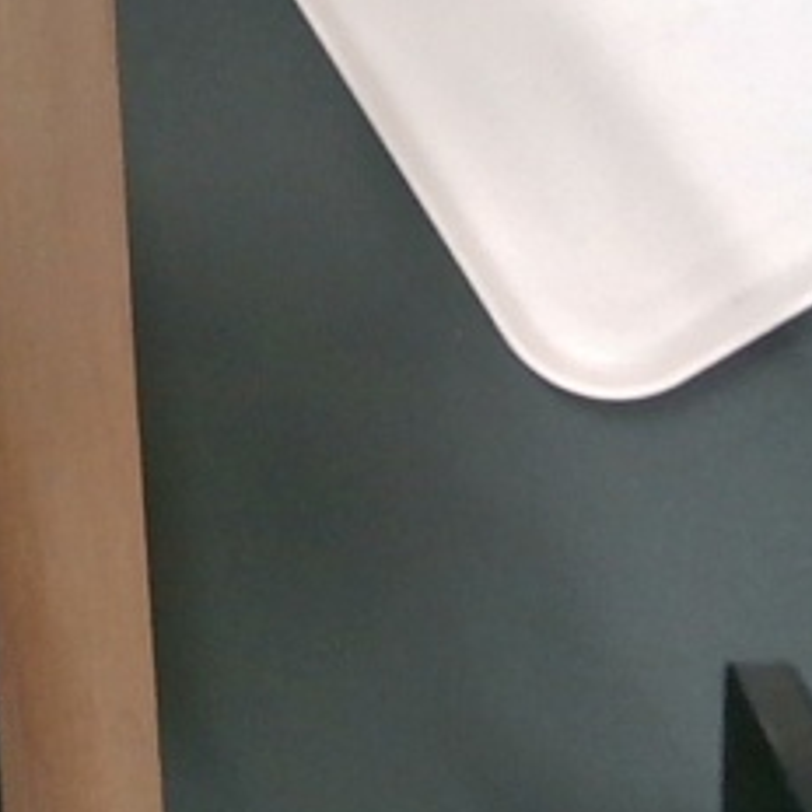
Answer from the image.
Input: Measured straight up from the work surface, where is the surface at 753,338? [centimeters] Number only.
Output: 0.0
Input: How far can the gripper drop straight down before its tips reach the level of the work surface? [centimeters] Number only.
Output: 23.1
